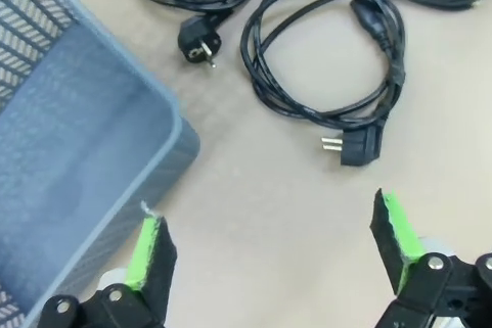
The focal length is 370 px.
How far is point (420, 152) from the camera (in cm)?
34.4
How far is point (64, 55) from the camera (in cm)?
34.8
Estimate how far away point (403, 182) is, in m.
0.34
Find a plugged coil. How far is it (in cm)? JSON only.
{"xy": [323, 55], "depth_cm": 35.6}
